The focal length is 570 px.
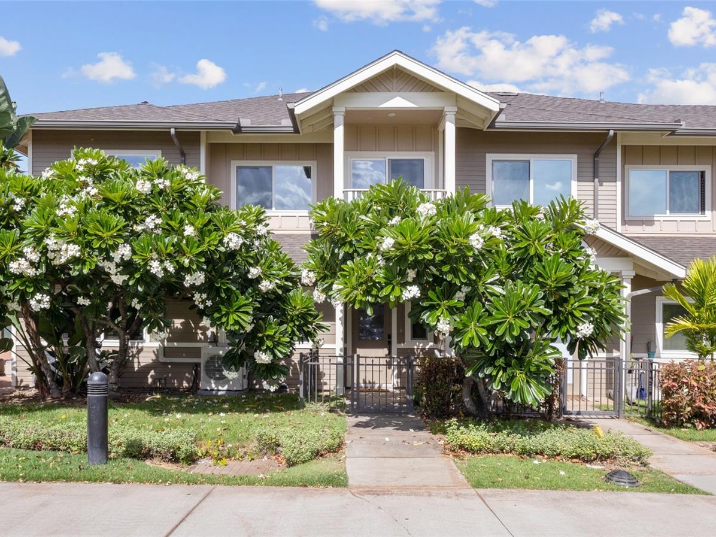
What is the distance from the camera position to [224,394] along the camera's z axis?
12.6m

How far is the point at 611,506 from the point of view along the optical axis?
5.77 metres

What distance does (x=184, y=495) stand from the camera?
19.3 feet

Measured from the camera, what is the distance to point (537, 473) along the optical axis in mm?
6805

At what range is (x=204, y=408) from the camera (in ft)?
35.3

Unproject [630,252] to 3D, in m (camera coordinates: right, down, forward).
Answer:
(5.53, -0.33, 11.65)

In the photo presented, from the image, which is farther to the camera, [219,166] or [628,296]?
[219,166]

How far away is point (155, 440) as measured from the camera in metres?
7.27

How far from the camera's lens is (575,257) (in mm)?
8380

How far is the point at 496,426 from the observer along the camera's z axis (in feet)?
29.0

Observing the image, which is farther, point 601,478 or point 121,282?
point 121,282

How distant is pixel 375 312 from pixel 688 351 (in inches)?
275

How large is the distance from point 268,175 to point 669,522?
11.3m

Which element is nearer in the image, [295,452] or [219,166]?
[295,452]

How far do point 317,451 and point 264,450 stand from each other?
774 mm

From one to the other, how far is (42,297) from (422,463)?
6692 millimetres

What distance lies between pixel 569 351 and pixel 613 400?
2.93m

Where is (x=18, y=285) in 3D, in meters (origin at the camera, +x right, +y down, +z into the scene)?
(-5.44, 0.28, 9.01)

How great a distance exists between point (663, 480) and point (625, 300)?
2.88 meters

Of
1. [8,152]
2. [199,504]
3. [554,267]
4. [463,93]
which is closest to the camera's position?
[199,504]

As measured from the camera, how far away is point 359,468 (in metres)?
7.01

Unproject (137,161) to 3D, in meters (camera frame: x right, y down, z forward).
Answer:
(-5.43, -2.64, 13.90)

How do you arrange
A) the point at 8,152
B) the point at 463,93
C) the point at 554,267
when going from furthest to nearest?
the point at 463,93, the point at 8,152, the point at 554,267
